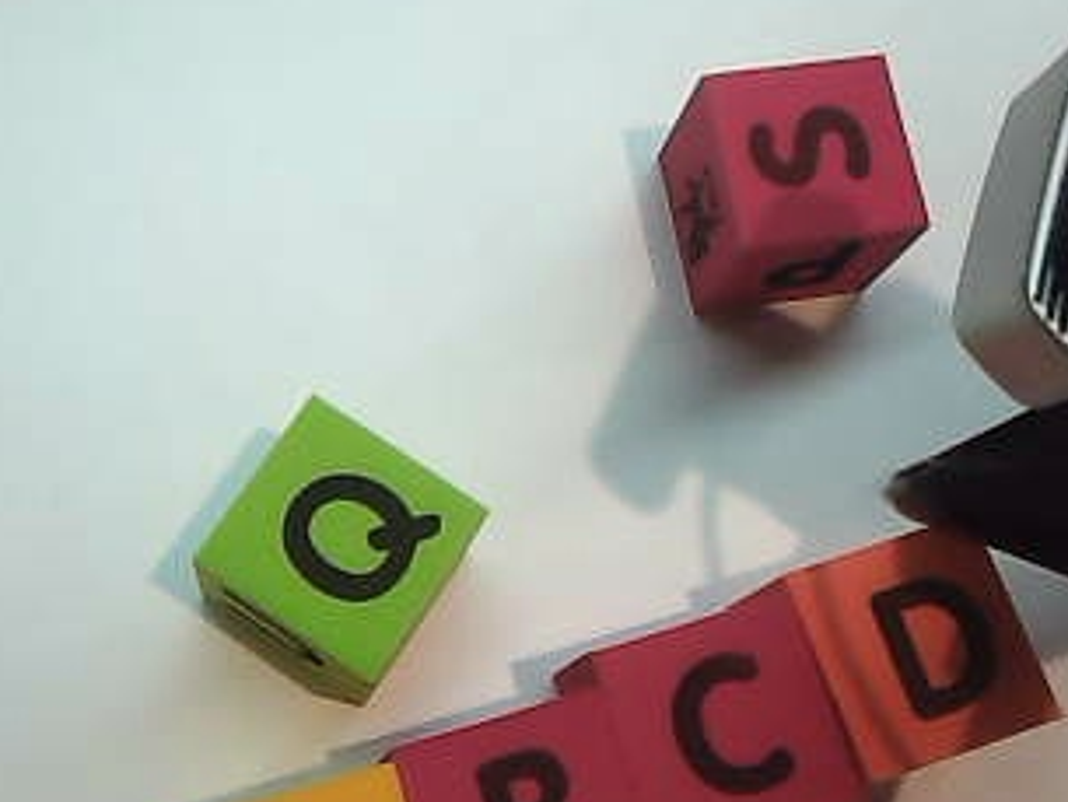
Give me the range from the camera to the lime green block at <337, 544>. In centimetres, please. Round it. about 37 centimetres
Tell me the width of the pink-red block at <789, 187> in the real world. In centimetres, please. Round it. about 7 centimetres
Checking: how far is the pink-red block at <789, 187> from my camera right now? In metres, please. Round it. about 0.41 metres
